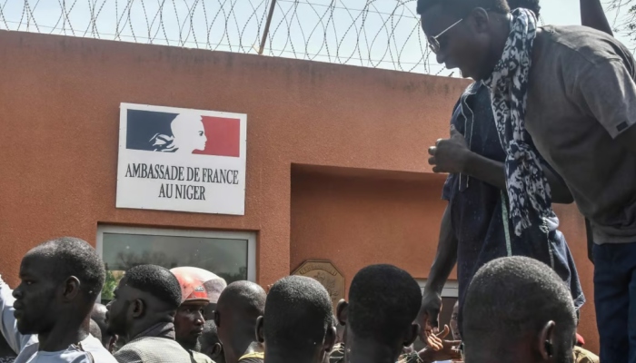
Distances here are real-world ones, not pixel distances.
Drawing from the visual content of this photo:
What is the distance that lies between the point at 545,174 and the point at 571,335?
1177mm

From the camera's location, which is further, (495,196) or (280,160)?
(280,160)

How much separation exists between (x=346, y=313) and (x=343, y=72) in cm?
560

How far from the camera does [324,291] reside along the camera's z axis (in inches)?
127

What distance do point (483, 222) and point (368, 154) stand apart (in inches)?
206

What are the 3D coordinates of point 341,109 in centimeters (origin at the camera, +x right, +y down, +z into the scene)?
(22, -70, 854)

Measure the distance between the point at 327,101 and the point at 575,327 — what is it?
21.7 feet

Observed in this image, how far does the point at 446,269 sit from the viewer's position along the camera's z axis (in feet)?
12.2

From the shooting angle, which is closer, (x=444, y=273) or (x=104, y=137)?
(x=444, y=273)

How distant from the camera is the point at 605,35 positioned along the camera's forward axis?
284 cm

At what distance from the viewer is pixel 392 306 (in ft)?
9.67

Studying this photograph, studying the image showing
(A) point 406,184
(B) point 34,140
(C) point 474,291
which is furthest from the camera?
(A) point 406,184

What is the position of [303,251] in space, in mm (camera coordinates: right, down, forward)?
(-147, 691, 8672)

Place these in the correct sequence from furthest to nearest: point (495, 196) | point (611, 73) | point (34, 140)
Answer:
1. point (34, 140)
2. point (495, 196)
3. point (611, 73)

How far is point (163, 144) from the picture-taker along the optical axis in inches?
310

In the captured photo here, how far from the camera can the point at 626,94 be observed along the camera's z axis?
8.53 ft

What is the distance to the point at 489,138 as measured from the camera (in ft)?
11.1

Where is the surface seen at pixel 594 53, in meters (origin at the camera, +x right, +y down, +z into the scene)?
(0.84, -0.39, 2.69)

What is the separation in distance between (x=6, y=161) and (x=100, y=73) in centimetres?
111

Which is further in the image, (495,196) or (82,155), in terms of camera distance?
(82,155)

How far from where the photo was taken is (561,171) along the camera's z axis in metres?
2.85

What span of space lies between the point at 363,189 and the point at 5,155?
138 inches

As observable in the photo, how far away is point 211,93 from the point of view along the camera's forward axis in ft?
26.7
